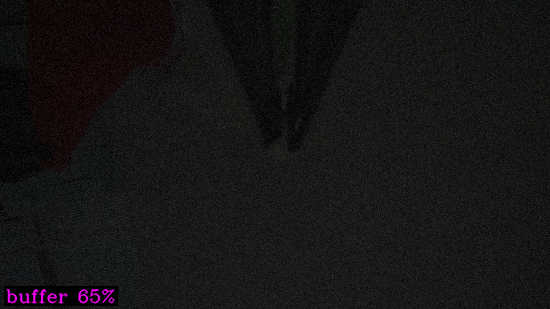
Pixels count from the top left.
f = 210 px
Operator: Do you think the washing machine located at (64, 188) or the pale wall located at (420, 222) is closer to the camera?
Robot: Going with the pale wall.
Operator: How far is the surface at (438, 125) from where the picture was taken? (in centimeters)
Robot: Depth: 50.5 centimetres.
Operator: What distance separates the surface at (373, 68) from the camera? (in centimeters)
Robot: Approximately 53.1 centimetres.
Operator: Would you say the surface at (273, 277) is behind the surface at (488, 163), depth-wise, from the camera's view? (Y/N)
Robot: Y.
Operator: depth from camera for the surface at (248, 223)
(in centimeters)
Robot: It's 76.8 centimetres away.
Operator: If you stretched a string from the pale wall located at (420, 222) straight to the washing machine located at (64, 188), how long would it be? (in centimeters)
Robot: 171.9 centimetres or so.
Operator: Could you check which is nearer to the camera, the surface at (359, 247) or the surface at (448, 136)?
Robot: The surface at (448, 136).
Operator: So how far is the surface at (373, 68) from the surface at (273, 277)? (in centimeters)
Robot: ~75.4 centimetres
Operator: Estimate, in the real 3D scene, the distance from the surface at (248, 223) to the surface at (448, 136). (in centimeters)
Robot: ~65.2 centimetres
